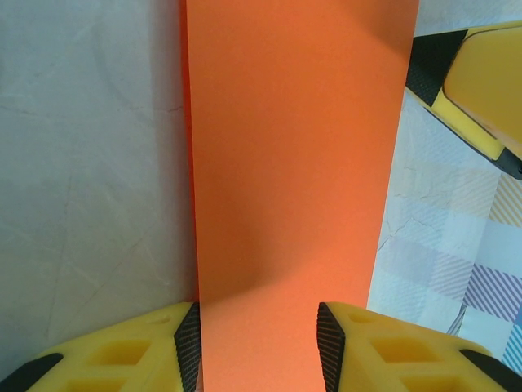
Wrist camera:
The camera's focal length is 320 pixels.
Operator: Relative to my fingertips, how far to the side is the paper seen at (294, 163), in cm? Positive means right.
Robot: 1.1
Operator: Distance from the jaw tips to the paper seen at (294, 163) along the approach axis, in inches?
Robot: 1.2
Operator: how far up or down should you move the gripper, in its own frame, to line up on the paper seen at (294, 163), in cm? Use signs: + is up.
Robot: 3.7
